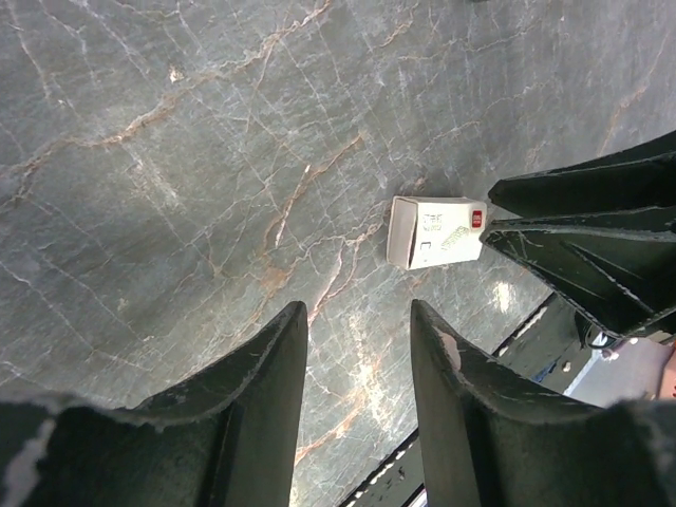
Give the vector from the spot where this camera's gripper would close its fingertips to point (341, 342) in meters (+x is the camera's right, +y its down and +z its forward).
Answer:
(-0.005, 0.021, 0.058)

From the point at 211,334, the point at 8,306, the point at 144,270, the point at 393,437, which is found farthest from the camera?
the point at 393,437

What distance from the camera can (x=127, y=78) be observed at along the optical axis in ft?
0.420

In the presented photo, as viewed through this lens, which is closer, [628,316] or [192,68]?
[192,68]

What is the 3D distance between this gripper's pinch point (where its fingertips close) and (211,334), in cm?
5.4

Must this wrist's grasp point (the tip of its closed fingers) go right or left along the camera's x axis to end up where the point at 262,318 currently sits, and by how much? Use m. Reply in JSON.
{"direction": "left", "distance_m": 0.035}

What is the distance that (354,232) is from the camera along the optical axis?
196 millimetres

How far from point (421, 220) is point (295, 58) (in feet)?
0.266

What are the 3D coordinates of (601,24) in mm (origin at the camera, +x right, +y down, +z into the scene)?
(180, -156, 300)

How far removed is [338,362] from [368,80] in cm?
12.2

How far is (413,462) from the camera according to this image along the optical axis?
0.879 ft

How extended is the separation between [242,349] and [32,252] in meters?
0.065

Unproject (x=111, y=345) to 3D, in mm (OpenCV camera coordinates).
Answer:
(-69, 28, 142)

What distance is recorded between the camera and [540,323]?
1.127 feet

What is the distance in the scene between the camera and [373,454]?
0.242 m

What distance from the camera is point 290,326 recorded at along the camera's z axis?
119 millimetres

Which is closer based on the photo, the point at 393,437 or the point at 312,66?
the point at 312,66

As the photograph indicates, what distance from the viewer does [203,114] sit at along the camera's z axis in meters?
0.144

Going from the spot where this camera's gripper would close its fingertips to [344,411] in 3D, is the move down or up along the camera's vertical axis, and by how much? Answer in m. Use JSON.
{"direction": "down", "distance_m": 0.057}

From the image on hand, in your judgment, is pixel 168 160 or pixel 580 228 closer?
pixel 168 160

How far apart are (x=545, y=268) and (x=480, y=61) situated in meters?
0.108

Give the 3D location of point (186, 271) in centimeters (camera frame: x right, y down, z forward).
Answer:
(-4.9, 0.6, 15.2)

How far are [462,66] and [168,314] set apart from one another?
0.565 feet

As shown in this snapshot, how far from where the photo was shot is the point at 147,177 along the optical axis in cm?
13.8

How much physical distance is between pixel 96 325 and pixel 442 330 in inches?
3.95

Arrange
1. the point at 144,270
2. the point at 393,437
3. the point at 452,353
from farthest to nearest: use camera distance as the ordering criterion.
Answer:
the point at 393,437 → the point at 144,270 → the point at 452,353

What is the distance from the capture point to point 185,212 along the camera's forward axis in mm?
147
